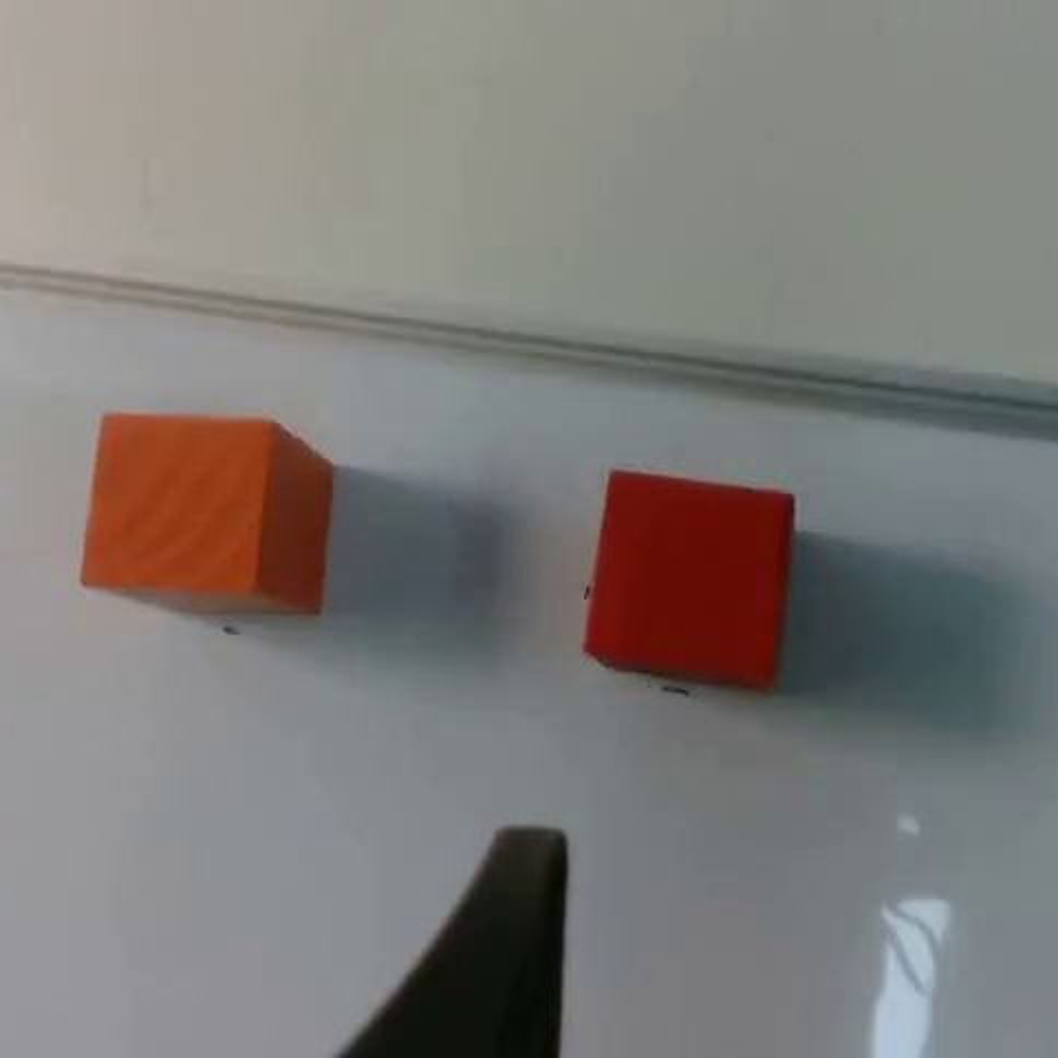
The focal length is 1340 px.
Question: If a sheet were pulled sideways across the picture so it covered the red cube at (695, 552) before the orange cube at (210, 508), which side would it come from, left or right?
Answer: right

Question: Suppose the robot is aiming for the red cube at (695, 552) but is positioned above the orange cube at (210, 508) by mistake. To fix this, should it move left or right?
Answer: right

